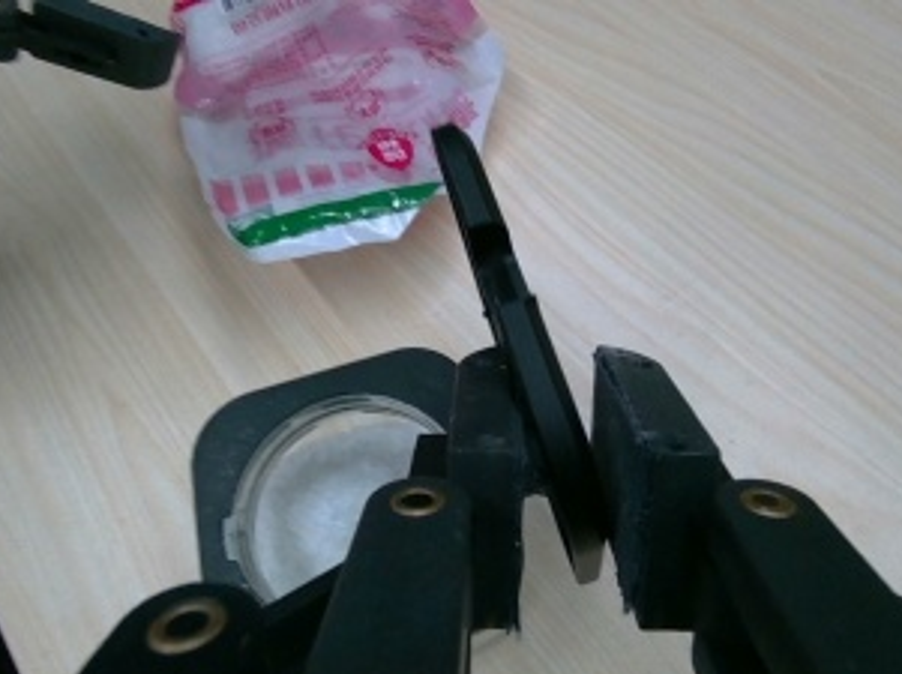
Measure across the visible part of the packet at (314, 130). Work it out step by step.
Real size ~ 13.3 cm
Opposite edges: (184, 130), (483, 130)
Size in pixels = 483 - 184 = 299 px
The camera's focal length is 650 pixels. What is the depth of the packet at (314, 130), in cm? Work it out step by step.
Distance = focal length * real size / size in pixels = 650 * 13.3 / 299 = 28.9 cm
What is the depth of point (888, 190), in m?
0.295
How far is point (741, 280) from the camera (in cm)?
27.6
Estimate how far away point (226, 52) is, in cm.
31.9
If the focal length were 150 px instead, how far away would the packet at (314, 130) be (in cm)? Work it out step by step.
Distance = focal length * real size / size in pixels = 150 * 13.3 / 299 = 6.7 cm
